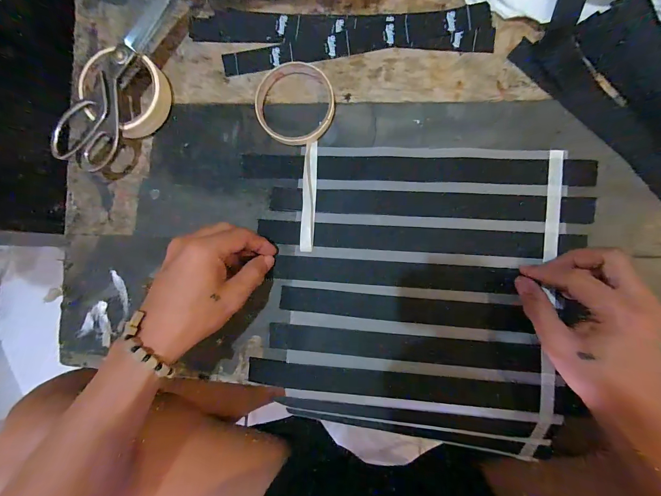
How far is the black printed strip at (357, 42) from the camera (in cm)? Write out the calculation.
Endpoints: (221, 55), (494, 28)
Real size ≈ 29.6 cm
Apparent size = √((494 - 221)² + (55 - 28)²) = 274 px
Focal length ≈ 300 px
Distance from the camera = focal length × real size / apparent size = 300 × 29.6 / 274 = 32.4 cm
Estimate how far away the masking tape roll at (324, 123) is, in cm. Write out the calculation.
Endpoints: (294, 61), (294, 146)
Real size ≈ 9.1 cm
Apparent size = 146 - 61 = 85 px
Distance from the camera = focal length × real size / apparent size = 300 × 9.1 / 85 = 32.1 cm
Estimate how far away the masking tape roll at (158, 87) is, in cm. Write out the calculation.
Endpoints: (77, 92), (172, 92)
Real size ≈ 10.5 cm
Apparent size = 172 - 77 = 95 px
Distance from the camera = focal length × real size / apparent size = 300 × 10.5 / 95 = 33.2 cm
